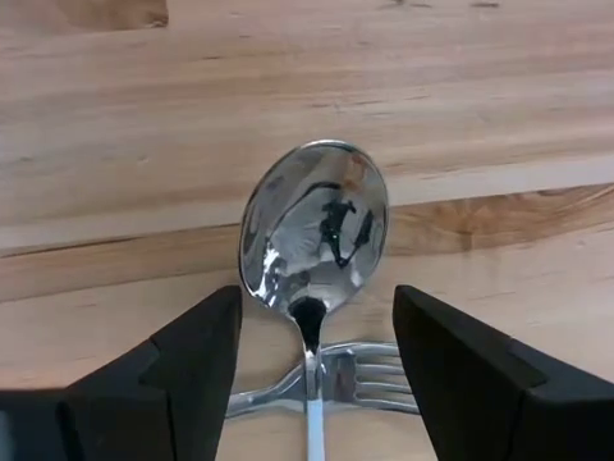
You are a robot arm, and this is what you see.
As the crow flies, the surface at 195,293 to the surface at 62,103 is 0.055 m.
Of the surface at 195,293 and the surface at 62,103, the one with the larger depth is the surface at 195,293.
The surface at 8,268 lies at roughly 0.097 m from the camera.
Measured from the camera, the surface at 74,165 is 0.092 m away.
